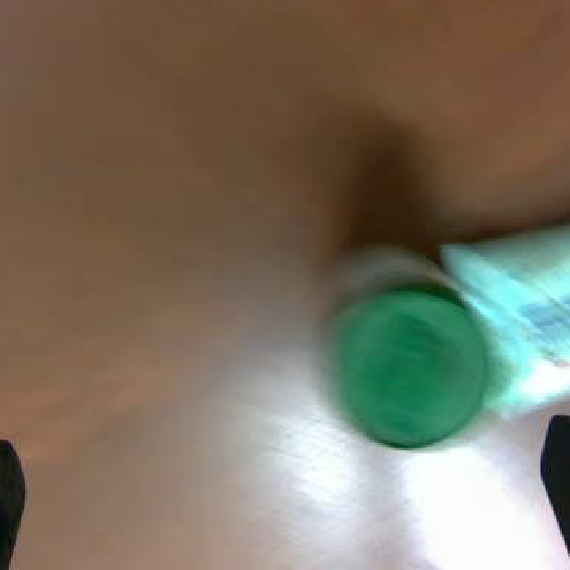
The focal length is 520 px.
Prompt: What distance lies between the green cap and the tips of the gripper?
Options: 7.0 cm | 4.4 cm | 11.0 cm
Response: 11.0 cm

